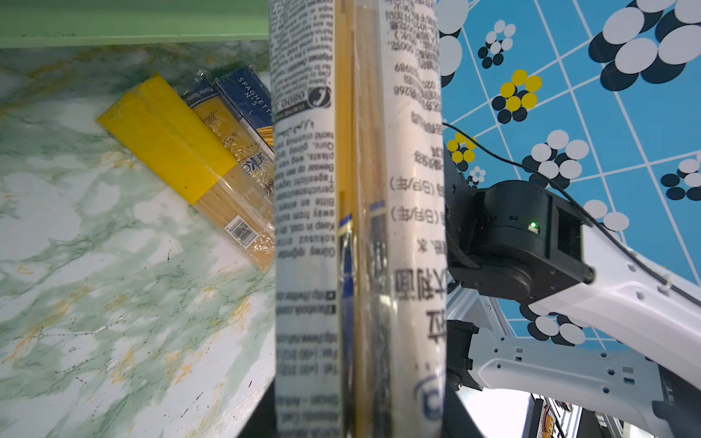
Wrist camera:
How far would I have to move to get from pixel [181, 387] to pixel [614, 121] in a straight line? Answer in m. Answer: about 0.729 metres
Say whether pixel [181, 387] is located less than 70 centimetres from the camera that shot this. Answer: yes
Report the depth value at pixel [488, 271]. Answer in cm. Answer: about 19.9 centimetres
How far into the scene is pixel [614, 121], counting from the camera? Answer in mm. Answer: about 452 millimetres
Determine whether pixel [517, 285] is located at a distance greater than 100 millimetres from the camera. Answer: yes
